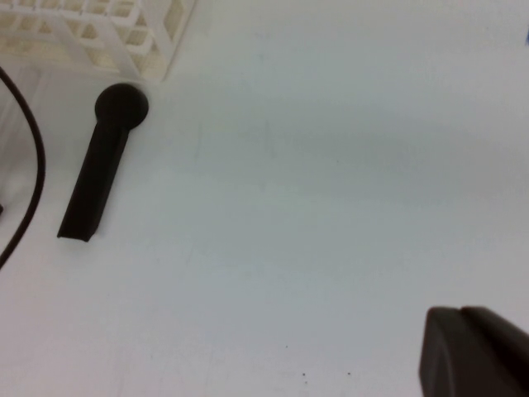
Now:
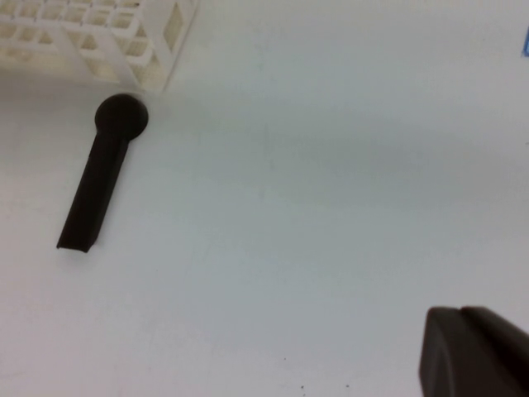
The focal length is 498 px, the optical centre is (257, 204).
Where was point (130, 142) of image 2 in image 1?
[130, 132]
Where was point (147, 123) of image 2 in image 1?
[147, 113]
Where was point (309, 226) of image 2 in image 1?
[309, 216]
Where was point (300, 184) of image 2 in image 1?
[300, 173]
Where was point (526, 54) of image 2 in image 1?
[527, 43]
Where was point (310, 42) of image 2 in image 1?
[311, 31]
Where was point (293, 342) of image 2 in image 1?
[293, 331]
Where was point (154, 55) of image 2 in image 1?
[154, 44]
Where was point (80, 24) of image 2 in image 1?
[80, 13]
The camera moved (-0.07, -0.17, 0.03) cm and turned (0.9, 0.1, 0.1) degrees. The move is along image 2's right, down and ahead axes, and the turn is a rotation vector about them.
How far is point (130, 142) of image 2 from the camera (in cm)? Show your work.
In image 1: (130, 132)
Lens distortion: small
Corrected for the turn = (130, 132) rotated by (-0.9, -0.1, -0.1) degrees = (129, 140)
Disparity in y = 140 - 142 = -2 px, too small to triangulate
Depth ≈ 43.5 cm
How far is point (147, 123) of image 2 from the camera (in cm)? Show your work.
In image 1: (147, 113)
Lens distortion: small
Corrected for the turn = (147, 113) rotated by (-0.9, -0.1, -0.1) degrees = (146, 121)
Disparity in y = 121 - 123 = -2 px, too small to triangulate
Depth ≈ 44.0 cm
